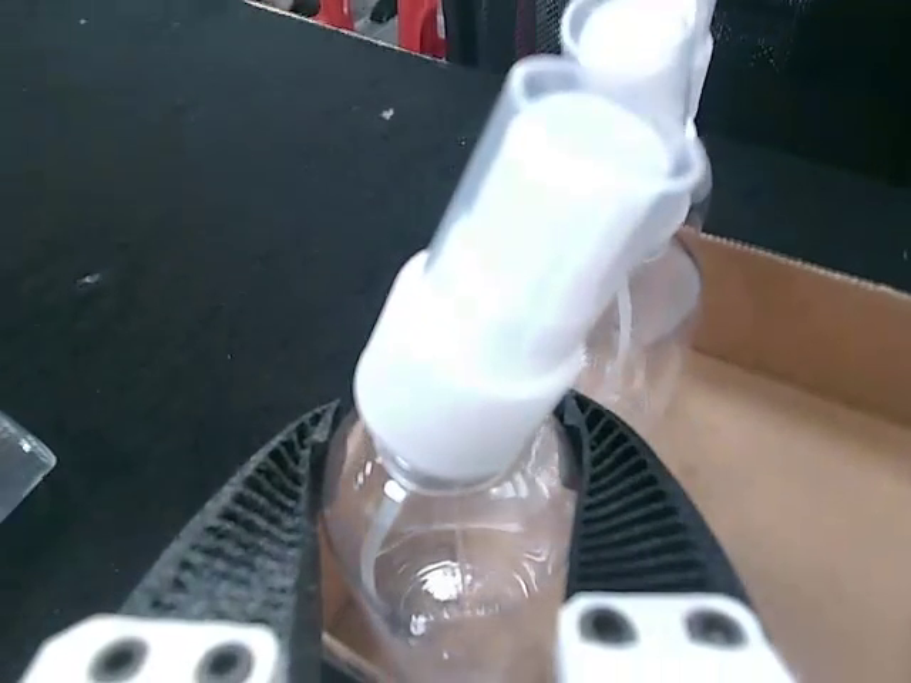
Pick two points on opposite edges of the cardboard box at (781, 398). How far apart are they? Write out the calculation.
True span ≈ 10.9 cm
Edges: (781, 256), (781, 650)
Span in pixels = 650 - 256 = 394 px
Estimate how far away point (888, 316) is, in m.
0.19
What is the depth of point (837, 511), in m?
0.19
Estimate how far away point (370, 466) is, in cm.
11.3
